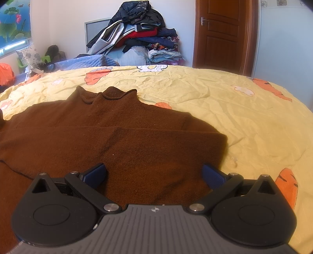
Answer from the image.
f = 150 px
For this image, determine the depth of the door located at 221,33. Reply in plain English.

The camera is separated from the door located at 221,33 by 1689 millimetres.

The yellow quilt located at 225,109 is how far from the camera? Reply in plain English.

In camera coordinates, the yellow quilt located at 225,109 has a depth of 242 millimetres.

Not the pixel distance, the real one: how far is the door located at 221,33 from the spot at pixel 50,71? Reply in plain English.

The segment joining the door located at 221,33 and the spot at pixel 50,71 has a length of 2246 millimetres.

